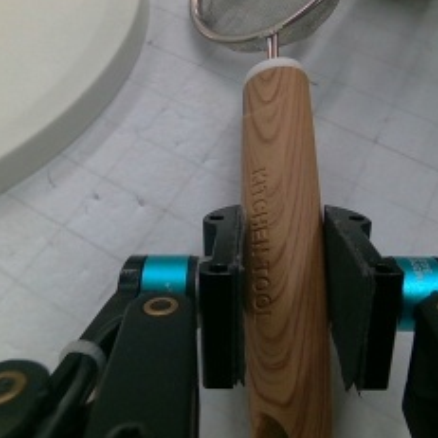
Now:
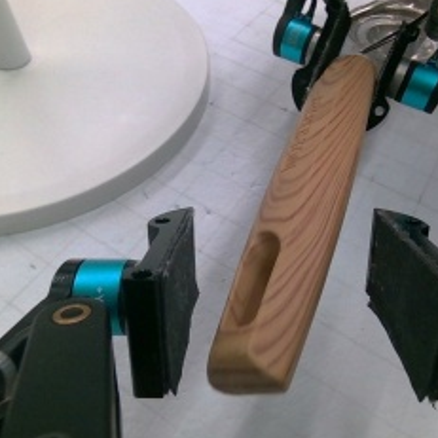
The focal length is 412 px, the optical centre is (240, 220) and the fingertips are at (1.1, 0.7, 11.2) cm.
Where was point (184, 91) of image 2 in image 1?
[106, 26]
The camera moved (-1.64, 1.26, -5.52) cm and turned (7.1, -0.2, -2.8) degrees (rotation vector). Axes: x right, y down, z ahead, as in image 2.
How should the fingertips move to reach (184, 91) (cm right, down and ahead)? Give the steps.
Match in image 1: (106, 26)
Lens distortion: small
Without the rotation = (106, 26) rotated by (-7.1, 0.2, 2.8) degrees = (122, 80)
Disparity in x = 122 - 184 = -62 px
Pixels from centre = 122 - 240 = -118 px
Depth = (focal length * move right - pixels from centre * move ahead) / disparity = (412 * (-1.64) - (-118) * (-5.52)) / (-62) = (-675.68 - 651.36) / (-62) = -1327.04 / (-62) = 21.4 cm
Right of the camera = (x - centre x) * depth / focal length = (184 - 240) * 21.4 / 412 = -2.9 cm
Down from the camera = (y - centre y) * depth / focal length = (91 - 220) * 21.4 / 412 = -6.7 cm
From the fingertips = (right, down, depth) - fingertips = (-2.9, -6.7, 21.4) - (1.1, 0.7, 11.2) = (-4.0, -7.4, 10.2) cm
Would the fingertips close on that exact spot? no
